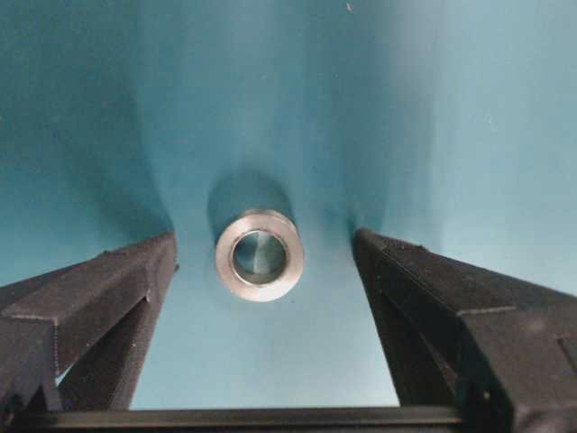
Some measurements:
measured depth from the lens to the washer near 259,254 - 15.4 cm
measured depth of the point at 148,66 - 14.5 cm
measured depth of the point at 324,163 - 15.0 cm
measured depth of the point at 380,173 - 15.1 cm
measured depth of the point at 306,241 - 15.3 cm
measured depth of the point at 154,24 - 14.4 cm
